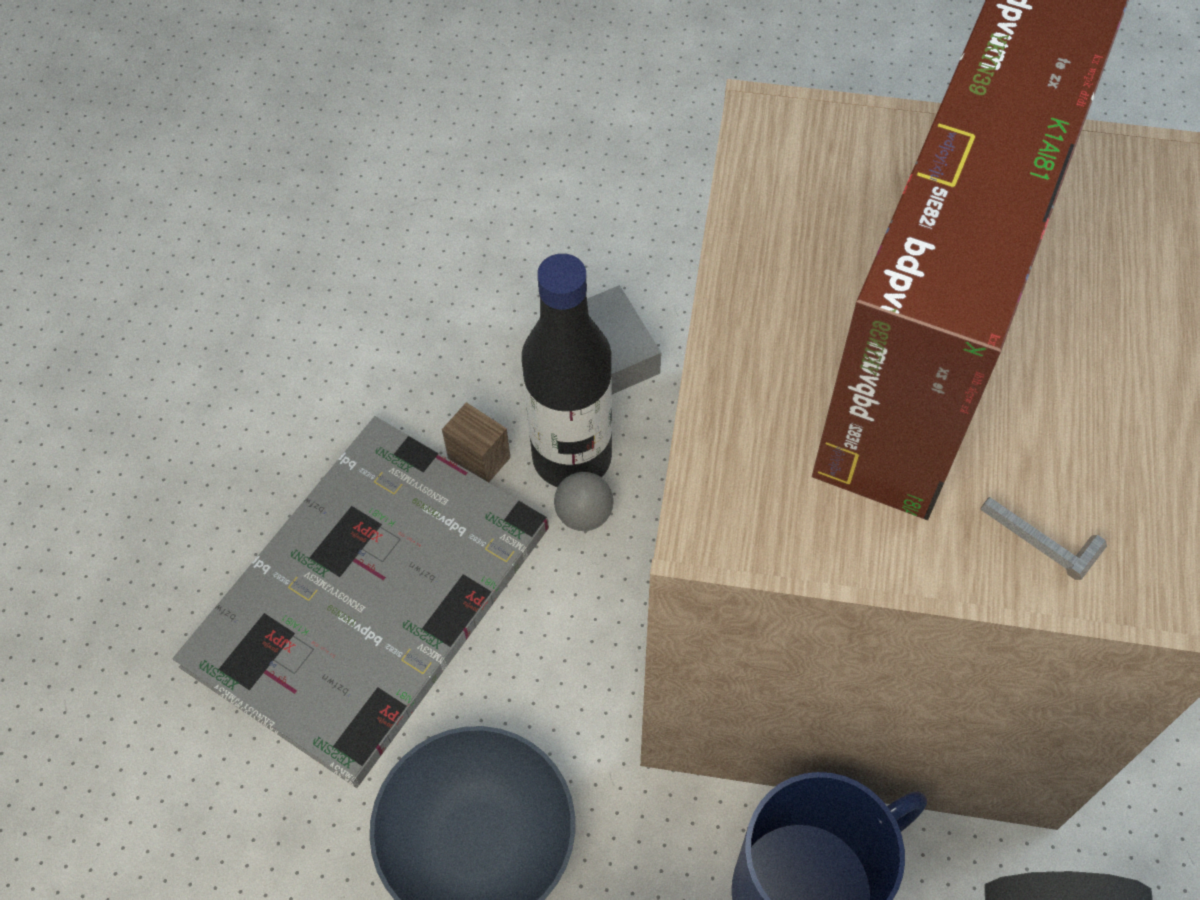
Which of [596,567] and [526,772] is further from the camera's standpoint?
[596,567]

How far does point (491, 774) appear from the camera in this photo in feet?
3.15

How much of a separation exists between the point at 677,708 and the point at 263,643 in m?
0.31

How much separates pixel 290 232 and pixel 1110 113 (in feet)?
2.30

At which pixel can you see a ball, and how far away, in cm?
[583,501], 102.2 cm

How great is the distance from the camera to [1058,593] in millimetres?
687

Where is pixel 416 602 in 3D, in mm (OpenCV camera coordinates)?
(-128, 106, 1012)

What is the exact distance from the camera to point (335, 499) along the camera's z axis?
1.05 m

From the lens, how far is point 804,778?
85.1 centimetres

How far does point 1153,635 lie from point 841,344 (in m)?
0.21

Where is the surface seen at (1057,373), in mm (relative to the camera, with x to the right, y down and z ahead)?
(235, -39, 746)

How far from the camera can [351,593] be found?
1.01m

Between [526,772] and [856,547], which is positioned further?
[526,772]

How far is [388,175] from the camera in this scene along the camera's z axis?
1.22 m

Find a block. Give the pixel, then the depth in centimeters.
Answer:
[476, 442], 104.2 centimeters

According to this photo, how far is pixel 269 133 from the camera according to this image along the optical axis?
4.064 feet

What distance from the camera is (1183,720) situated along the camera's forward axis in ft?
3.23

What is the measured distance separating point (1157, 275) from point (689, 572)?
1.008 feet

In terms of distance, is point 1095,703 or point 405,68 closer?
point 1095,703
